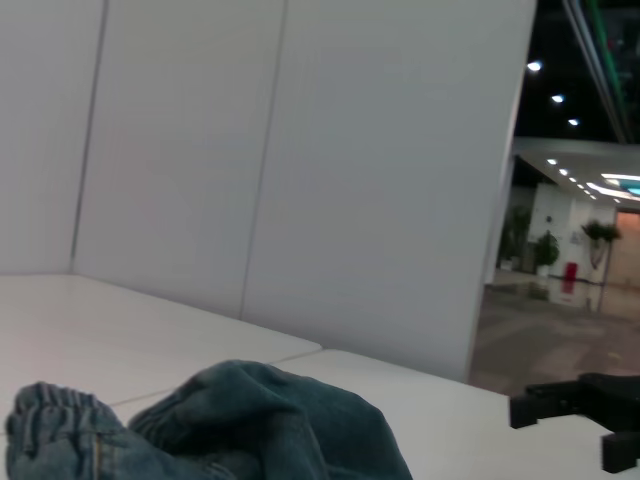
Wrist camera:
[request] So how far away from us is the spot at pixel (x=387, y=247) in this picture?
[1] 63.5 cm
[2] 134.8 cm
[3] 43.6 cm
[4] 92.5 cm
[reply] [4] 92.5 cm
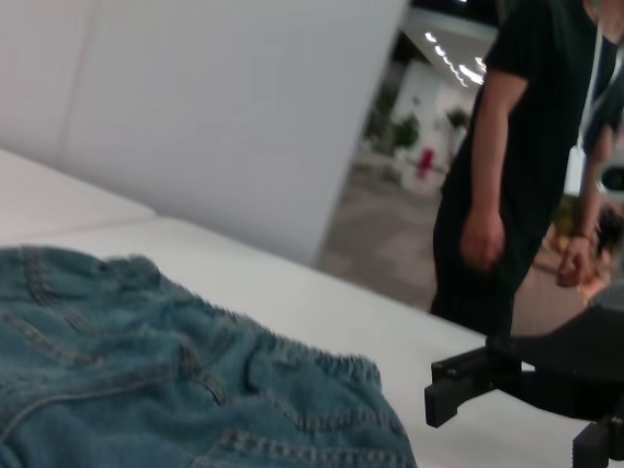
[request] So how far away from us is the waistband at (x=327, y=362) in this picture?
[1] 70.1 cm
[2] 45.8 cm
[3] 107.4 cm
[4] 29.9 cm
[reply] [2] 45.8 cm
